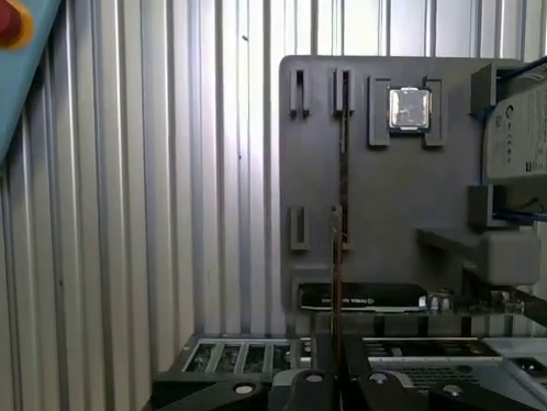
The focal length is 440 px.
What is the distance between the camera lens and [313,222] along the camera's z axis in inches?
14.15

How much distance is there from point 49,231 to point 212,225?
136mm

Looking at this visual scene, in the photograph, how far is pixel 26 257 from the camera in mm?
377

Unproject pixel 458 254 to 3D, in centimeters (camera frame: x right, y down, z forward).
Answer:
(11.9, 3.1, 26.9)

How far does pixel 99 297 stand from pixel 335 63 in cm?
27.8

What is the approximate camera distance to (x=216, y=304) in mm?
375

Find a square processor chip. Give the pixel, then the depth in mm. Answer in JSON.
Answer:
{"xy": [409, 109], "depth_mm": 344}

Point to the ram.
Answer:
[337,213]

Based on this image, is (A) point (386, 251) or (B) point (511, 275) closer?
(B) point (511, 275)

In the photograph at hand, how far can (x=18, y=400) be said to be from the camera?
0.386m

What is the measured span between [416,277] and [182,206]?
8.17 inches

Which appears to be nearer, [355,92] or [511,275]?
[511,275]

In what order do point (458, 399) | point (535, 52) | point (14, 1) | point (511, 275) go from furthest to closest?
point (535, 52) → point (14, 1) → point (511, 275) → point (458, 399)

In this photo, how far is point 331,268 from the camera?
0.359m

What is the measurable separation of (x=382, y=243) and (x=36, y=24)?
31.2 centimetres

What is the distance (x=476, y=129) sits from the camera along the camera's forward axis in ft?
1.158

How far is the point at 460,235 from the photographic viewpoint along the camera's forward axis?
0.303 m

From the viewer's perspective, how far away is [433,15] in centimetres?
36.1

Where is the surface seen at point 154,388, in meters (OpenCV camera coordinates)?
(-0.066, 0.102, 0.240)
